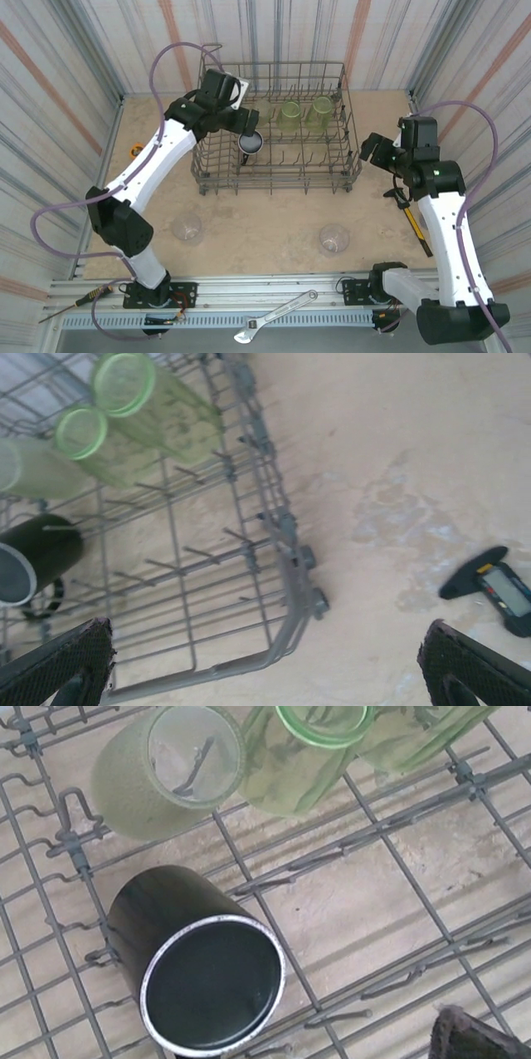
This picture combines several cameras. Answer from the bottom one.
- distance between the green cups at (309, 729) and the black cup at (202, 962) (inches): 6
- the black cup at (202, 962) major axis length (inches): 5
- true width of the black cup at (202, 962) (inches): 3
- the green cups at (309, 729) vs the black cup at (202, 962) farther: green cups
